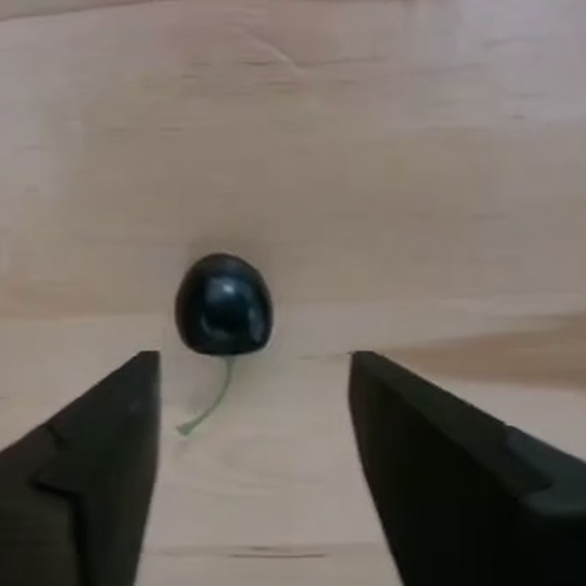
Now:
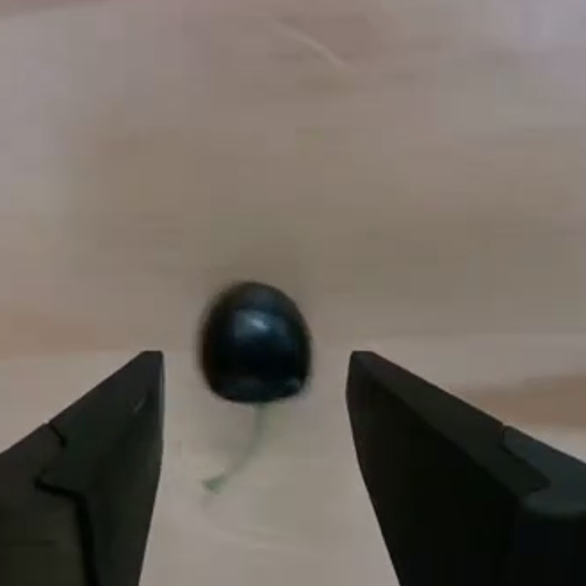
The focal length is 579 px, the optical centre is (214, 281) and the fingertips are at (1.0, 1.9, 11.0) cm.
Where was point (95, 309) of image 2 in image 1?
[84, 278]
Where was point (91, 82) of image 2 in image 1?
[79, 80]
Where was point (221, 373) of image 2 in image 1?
[197, 331]
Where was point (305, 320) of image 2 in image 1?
[268, 286]
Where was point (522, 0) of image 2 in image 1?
[448, 27]
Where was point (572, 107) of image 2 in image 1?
[488, 114]
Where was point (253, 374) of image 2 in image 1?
[225, 332]
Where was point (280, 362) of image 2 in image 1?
[248, 322]
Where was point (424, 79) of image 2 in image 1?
[368, 87]
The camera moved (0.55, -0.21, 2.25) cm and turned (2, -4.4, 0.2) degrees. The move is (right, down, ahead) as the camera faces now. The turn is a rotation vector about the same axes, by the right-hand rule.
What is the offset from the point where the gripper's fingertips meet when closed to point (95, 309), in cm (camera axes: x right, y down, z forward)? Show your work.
Same point in image 1: (84, 278)
Lens distortion: small
With the camera's turn undone = (84, 278) rotated by (-2, 4.4, -0.2) degrees = (130, 298)
Shift in x = 130 - 95 = 35 px
Pixels from centre = 130 - 214 = -84 px
Depth = (focal length × move right - pixels from centre × move ahead) / shift = (579 × 0.55 - (-84) × 2.25) / 35 = (318.45 - (-189)) / 35 = 507.45 / 35 = 14.5 cm
Right of the camera = (x - centre x) × depth / focal length = (95 - 214) × 14.5 / 579 = -3.0 cm
Down from the camera = (y - centre y) × depth / focal length = (309 - 281) × 14.5 / 579 = 0.7 cm
Offset = (right, down, depth) - fingertips = (-3.0, 0.7, 14.5) - (1.0, 1.9, 11.0) = (-4.0, -1.2, 3.5) cm
Would closing now pinch that exact spot? no
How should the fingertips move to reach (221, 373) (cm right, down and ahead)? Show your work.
Same point in image 1: (197, 331)
Lens distortion: small
With the camera's turn undone = (197, 331) rotated by (-2, 4.4, -0.2) degrees = (242, 351)
Shift in y = 351 - 373 = -22 px
Pixels from centre = 351 - 281 = 70 px
Depth = (focal length × move down - pixels from centre × move ahead) / shift = (579 × (-0.21) - 70 × 2.25) / (-22) = (-121.59 - 157.5) / (-22) = -279.09 / (-22) = 12.7 cm
Right of the camera = (x - centre x) × depth / focal length = (221 - 214) × 12.7 / 579 = 0.2 cm
Down from the camera = (y - centre y) × depth / focal length = (373 - 281) × 12.7 / 579 = 2.0 cm
Offset = (right, down, depth) - fingertips = (0.2, 2.0, 12.7) - (1.0, 1.9, 11.0) = (-0.8, 0.1, 1.7) cm
Would closing now pinch that exact spot? no
